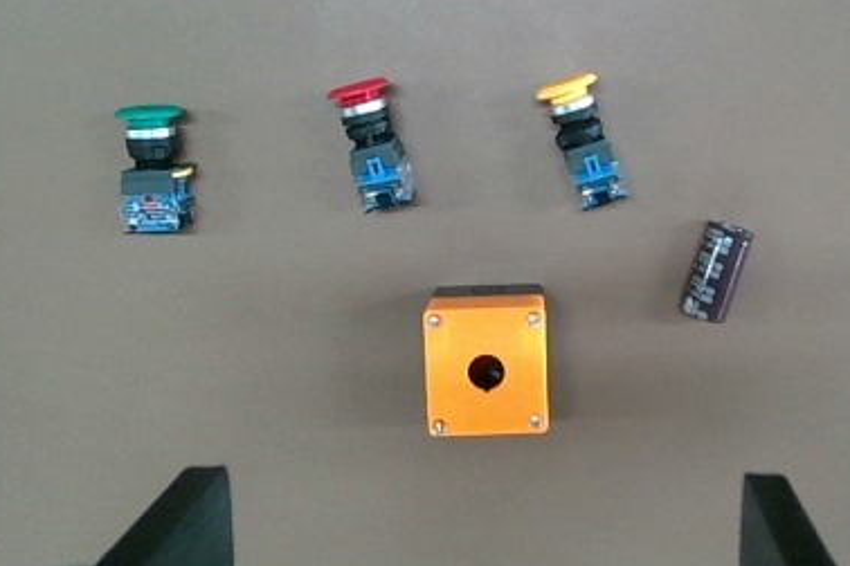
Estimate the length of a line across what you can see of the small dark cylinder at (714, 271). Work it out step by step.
Physical size: about 6.3 cm
Opposite edges: (699, 320), (730, 226)
Apparent size = sqrt((730 - 699)^2 + (320 - 226)^2) = 99 px
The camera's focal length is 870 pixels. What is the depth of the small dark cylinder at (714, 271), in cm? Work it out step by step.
Distance from the camera = focal length * physical size / apparent size = 870 * 6.3 / 99 = 55.4 cm
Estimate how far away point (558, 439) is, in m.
0.589
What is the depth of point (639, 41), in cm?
55.9
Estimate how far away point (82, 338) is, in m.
0.573
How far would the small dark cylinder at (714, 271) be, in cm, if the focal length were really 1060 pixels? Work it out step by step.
Distance from the camera = focal length * physical size / apparent size = 1060 * 6.3 / 99 = 67.5 cm
